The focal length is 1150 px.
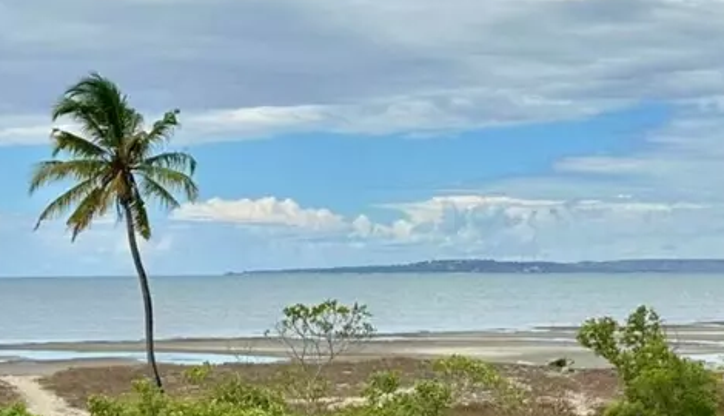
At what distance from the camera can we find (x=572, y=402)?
141ft

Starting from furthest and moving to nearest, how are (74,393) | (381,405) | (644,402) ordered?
(74,393), (644,402), (381,405)

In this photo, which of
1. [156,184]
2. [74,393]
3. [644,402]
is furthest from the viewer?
[74,393]

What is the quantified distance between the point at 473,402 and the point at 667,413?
19.4 meters

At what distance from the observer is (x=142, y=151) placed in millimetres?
33377

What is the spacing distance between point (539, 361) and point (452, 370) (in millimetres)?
55013

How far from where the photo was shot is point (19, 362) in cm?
6952

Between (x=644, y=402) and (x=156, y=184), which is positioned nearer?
(x=644, y=402)

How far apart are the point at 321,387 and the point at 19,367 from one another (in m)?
56.6

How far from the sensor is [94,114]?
33.1 meters

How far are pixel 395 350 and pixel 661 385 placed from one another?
5680cm

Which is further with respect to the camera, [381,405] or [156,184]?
[156,184]

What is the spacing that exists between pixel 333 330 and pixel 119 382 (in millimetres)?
41531

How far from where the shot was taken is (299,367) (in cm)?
1297

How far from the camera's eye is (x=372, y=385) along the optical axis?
1262 centimetres

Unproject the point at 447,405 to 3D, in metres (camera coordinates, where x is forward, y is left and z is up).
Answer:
(12.53, -0.93, -2.16)

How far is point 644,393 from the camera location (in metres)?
20.4

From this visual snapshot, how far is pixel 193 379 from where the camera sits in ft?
39.9

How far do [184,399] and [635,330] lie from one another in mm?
13062

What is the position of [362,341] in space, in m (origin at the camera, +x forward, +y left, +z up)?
(12.66, 0.00, -1.47)

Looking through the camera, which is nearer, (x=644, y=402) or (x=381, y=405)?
(x=381, y=405)

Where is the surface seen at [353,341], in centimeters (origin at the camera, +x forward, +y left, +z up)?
(1301, 10, -152)

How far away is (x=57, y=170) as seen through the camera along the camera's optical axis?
109 ft
